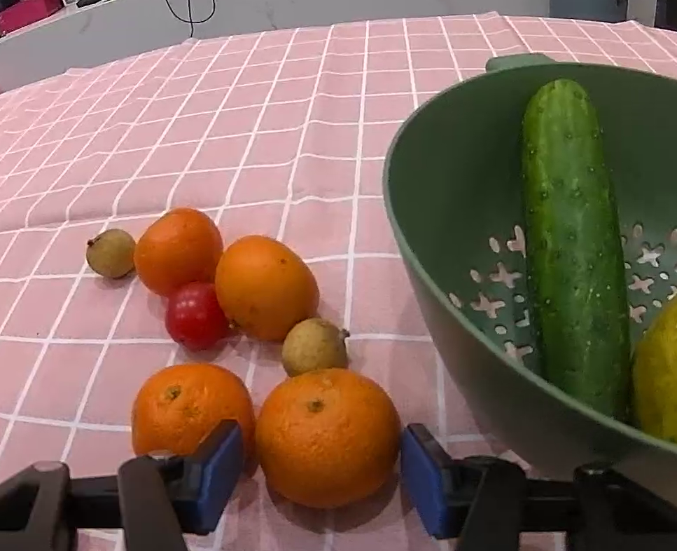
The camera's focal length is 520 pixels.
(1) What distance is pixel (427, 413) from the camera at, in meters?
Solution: Pixel (427, 413) sits about 0.194 m away.
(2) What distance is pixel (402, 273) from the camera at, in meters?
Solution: Pixel (402, 273) sits about 0.249 m away.
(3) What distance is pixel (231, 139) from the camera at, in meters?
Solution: Pixel (231, 139) sits about 0.369 m away.
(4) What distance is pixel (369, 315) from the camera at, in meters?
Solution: Pixel (369, 315) sits about 0.233 m away.
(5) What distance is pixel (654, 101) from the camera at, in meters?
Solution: Pixel (654, 101) sits about 0.211 m away.
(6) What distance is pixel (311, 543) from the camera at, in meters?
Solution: Pixel (311, 543) sits about 0.162 m away.
